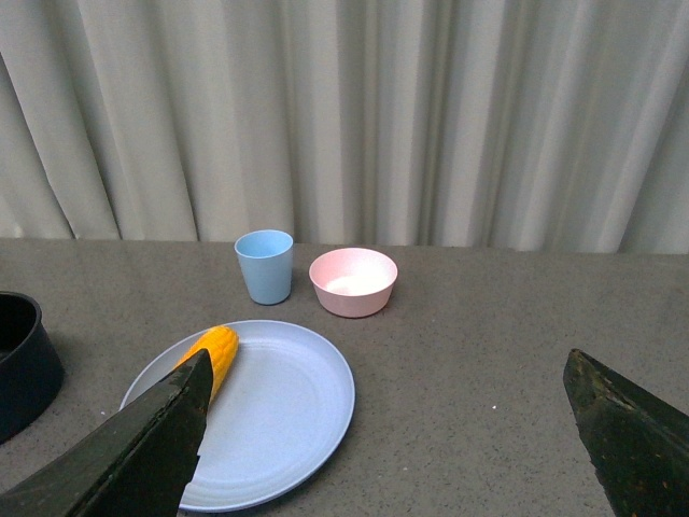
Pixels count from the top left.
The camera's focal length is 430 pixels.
- Which way is the corn from the fingertips, left or right, and how far?
- Something like 14.4 centimeters to the left.
- How far forward is the corn, measured from the fingertips along where the gripper points?
- About 28.6 centimeters along the axis.
